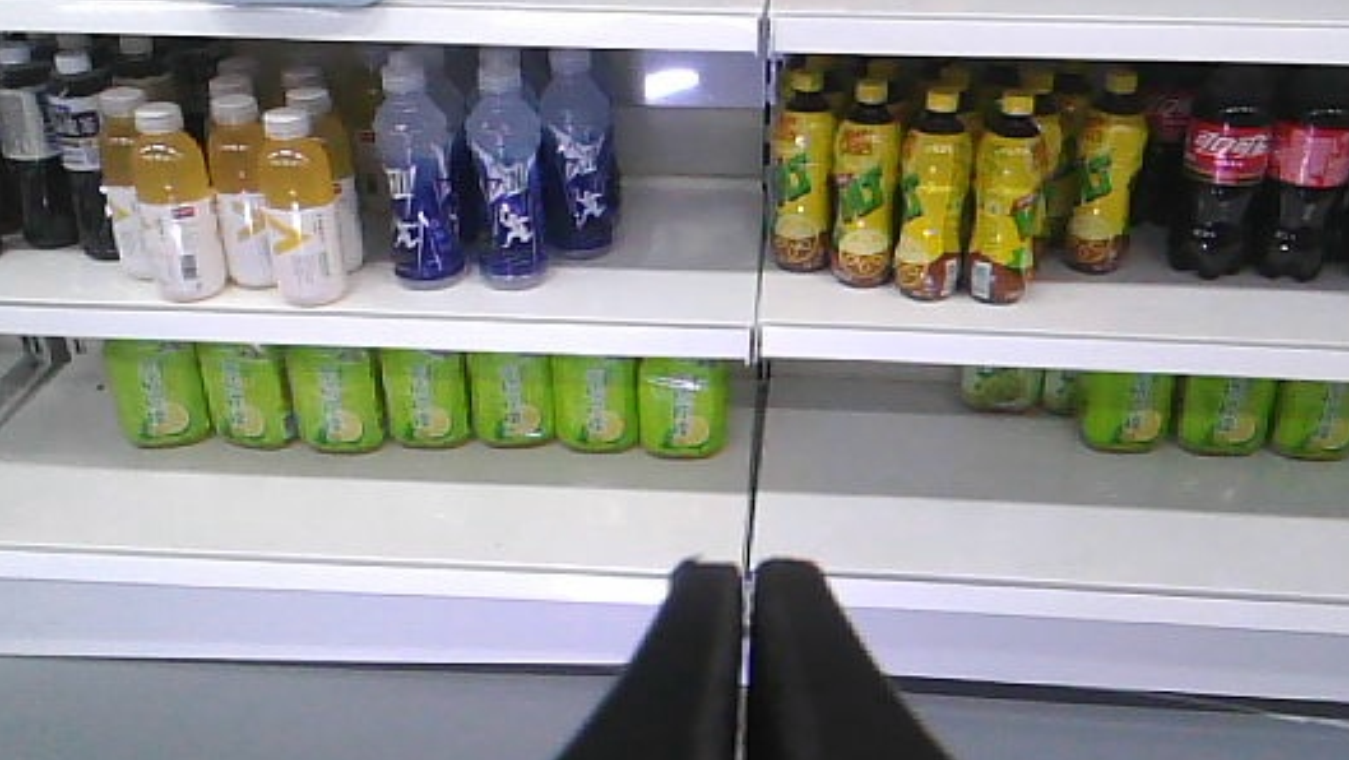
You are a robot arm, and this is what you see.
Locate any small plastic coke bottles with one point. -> (x=1324, y=177)
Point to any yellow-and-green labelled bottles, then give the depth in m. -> (x=926, y=187), 1.19 m
